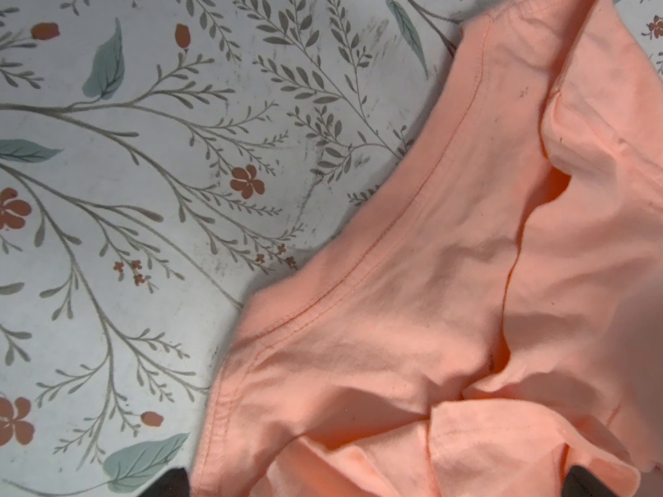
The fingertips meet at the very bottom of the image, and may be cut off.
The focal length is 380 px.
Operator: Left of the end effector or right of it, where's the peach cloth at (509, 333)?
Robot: Right
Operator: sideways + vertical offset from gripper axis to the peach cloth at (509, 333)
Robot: Right 77 mm, then down 33 mm
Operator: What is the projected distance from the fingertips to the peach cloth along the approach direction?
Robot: 110 mm
